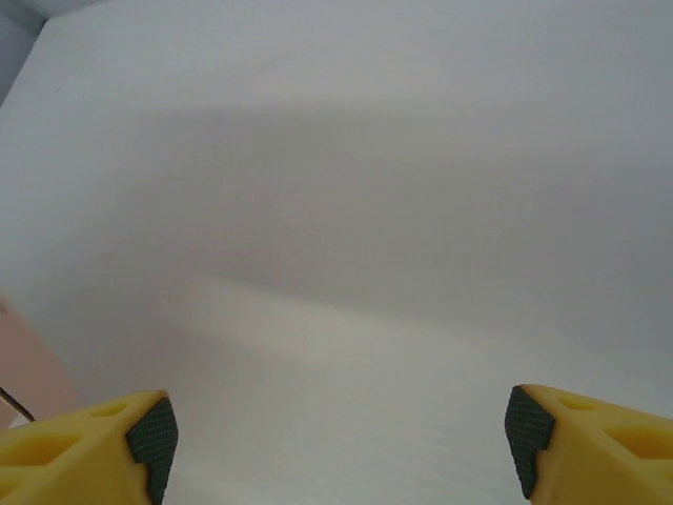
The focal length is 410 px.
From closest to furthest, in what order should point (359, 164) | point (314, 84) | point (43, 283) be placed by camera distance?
point (359, 164) < point (314, 84) < point (43, 283)

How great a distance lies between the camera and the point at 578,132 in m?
0.217

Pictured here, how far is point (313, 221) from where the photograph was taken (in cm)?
27.5

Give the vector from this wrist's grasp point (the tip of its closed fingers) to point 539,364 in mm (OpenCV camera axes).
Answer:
(92, 17, 96)

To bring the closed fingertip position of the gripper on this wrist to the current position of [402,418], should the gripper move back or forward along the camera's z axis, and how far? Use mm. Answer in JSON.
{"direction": "forward", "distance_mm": 114}

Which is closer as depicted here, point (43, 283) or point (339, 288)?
point (339, 288)

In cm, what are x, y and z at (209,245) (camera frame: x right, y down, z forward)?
(-9.8, -0.5, 31.2)

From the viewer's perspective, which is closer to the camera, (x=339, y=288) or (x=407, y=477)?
(x=407, y=477)

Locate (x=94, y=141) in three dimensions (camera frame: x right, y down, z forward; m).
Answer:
(-0.270, -0.122, 0.450)

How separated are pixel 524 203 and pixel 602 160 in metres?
0.042

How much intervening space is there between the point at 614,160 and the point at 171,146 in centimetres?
34.6

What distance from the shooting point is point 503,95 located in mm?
245

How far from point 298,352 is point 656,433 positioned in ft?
0.643

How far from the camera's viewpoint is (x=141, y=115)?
0.423 metres

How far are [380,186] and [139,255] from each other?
8.55 inches

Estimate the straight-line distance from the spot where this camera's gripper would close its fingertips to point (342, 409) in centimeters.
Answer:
13.9

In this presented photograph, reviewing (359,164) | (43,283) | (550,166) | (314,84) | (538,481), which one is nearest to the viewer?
(538,481)

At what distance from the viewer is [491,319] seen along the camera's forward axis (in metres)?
0.205

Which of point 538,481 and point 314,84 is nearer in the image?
point 538,481

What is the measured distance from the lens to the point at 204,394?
267 mm

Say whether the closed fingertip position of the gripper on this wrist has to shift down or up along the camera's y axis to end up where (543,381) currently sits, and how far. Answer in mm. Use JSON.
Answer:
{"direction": "down", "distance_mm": 23}

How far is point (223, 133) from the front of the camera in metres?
0.352

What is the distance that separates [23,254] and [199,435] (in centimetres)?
32.6

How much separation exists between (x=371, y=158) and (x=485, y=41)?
0.104 m

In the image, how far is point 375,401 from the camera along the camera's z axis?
21.7 cm

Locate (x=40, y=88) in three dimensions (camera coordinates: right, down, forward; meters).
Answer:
(-0.417, -0.228, 0.568)

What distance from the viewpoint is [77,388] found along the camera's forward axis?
32.3cm
